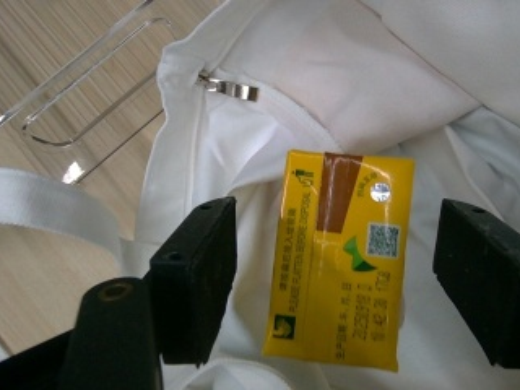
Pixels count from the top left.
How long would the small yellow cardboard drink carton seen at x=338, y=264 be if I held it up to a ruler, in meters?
0.061 m
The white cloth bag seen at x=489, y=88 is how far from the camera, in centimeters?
17.0 cm
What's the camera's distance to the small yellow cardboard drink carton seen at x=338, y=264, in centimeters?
10.4 cm
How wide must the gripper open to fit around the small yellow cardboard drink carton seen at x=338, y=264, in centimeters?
3.8 cm
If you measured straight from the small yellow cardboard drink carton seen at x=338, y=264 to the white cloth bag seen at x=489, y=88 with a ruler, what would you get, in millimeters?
126 mm
